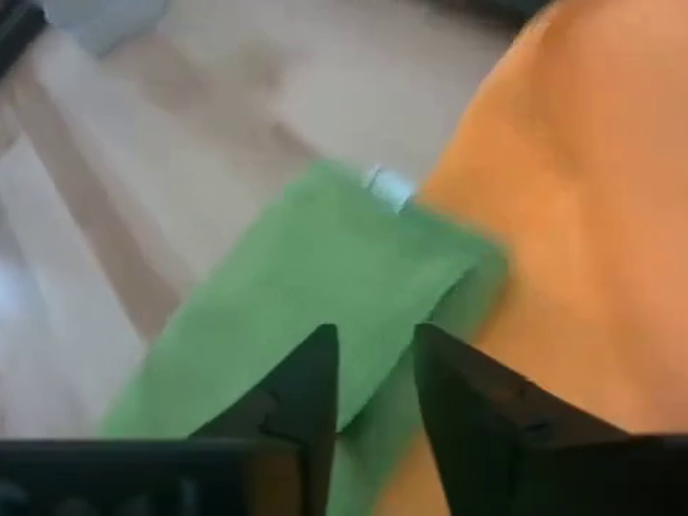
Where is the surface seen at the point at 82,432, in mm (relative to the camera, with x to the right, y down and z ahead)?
(-130, 87, 226)

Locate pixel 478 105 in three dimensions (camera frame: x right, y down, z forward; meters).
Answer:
(0.053, -0.060, 0.185)

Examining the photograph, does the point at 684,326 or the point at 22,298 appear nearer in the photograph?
the point at 684,326

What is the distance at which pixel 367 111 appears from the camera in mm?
226

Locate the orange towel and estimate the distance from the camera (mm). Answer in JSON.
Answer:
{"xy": [617, 172], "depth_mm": 148}

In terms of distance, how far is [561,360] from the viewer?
14.3 cm

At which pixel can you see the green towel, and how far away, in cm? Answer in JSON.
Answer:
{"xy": [301, 273], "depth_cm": 17.2}

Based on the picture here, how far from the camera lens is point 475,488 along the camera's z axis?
0.074 m

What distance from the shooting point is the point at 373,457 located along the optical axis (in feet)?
0.477

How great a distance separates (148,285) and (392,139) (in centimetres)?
14.7

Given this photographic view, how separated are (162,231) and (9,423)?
137mm

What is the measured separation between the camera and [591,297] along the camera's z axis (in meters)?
0.141

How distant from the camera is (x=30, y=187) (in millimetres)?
331

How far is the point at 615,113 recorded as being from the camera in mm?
154

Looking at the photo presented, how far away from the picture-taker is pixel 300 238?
17.8 centimetres

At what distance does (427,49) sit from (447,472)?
0.198 meters

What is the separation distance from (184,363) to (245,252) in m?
0.050

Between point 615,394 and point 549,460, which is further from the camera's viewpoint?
point 615,394

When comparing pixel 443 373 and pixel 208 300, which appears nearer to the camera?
pixel 443 373
